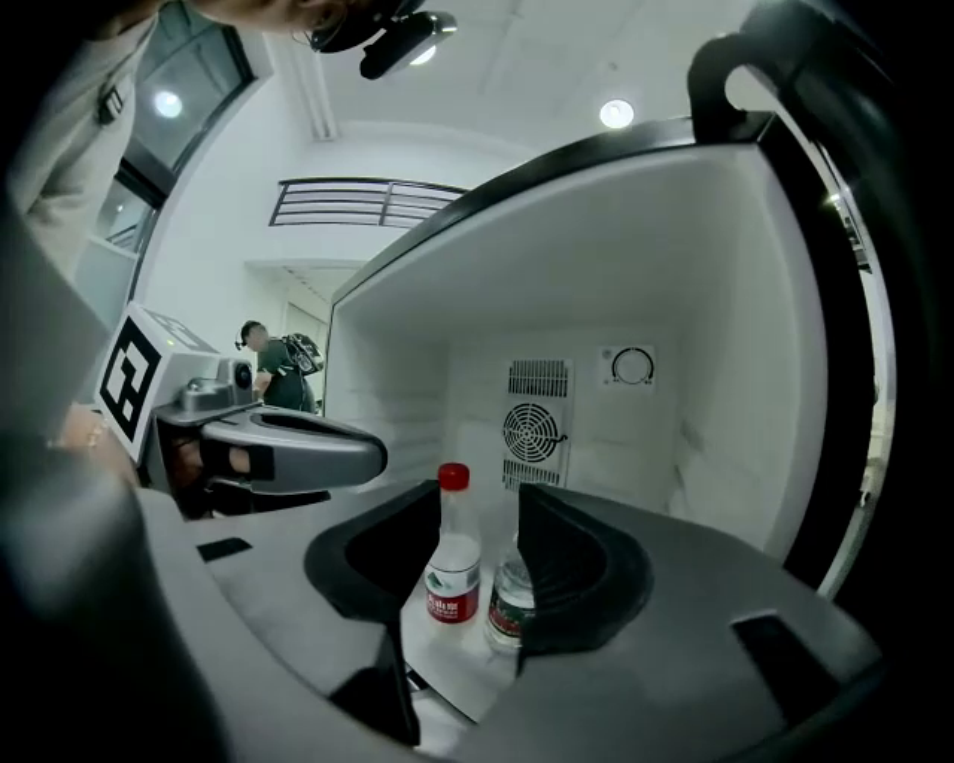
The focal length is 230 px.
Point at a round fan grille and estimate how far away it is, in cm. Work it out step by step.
Pixel: (531, 435)
Edges: (510, 412), (551, 453)
Size in pixels = sqrt((551 - 510)^2 + (453 - 412)^2) = 58 px
Actual size: about 7.6 cm
Depth = focal length * actual size / size in pixels = 230 * 7.6 / 58 = 30.1 cm
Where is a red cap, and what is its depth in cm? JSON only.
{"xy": [452, 476], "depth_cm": 20.1}
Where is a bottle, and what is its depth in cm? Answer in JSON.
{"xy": [452, 572], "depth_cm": 18.1}
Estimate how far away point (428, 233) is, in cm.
12.7
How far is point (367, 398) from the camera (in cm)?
28.9
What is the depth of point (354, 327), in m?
0.270
